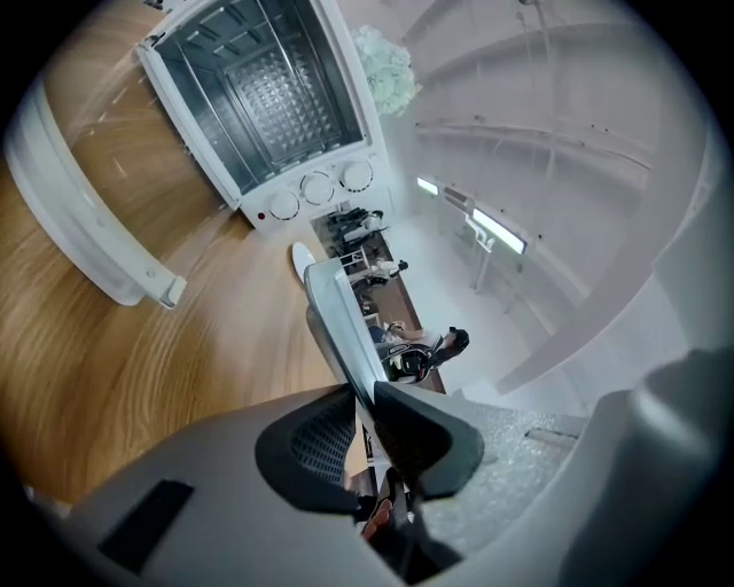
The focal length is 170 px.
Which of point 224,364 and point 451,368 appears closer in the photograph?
point 224,364

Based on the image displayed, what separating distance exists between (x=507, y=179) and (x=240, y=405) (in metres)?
3.762

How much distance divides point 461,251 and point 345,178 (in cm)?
445.1

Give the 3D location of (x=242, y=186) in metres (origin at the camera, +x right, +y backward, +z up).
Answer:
(-0.204, -0.224, 0.179)

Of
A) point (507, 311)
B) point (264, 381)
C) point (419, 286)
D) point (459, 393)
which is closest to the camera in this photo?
point (264, 381)

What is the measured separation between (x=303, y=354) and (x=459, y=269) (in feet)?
13.492

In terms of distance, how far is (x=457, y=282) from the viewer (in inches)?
138.19

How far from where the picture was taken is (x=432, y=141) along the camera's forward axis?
3.600 m

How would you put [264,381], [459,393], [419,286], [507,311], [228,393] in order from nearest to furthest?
[228,393]
[264,381]
[459,393]
[507,311]
[419,286]

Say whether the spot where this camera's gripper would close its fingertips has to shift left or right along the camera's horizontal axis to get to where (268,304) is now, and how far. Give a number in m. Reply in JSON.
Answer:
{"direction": "left", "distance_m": 0.178}

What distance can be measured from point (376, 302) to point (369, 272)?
776 millimetres

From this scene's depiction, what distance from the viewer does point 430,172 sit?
14.269 ft

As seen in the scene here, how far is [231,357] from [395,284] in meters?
3.936

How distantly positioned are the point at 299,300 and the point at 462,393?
2918 mm

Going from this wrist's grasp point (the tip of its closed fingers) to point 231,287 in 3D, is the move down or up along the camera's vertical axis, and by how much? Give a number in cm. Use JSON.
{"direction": "up", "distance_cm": 6.3}

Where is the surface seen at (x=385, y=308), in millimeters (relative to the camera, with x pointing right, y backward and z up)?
(434, -3660, -327)

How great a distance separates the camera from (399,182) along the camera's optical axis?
490.1cm

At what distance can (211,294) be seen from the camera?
0.563 ft

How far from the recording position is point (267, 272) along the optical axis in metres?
0.304

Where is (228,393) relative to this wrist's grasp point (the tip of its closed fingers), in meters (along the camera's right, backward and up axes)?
(-0.163, -0.040, -0.060)

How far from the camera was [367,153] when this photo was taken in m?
0.208

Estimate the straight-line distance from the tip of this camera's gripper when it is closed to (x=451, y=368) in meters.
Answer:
3.047

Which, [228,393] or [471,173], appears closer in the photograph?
[228,393]

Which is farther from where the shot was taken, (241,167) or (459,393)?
(459,393)

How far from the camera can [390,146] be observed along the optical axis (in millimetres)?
4142

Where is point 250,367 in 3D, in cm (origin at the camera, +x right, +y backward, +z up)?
(-15.4, -19.7, -9.9)

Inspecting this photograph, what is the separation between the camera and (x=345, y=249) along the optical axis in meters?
4.347
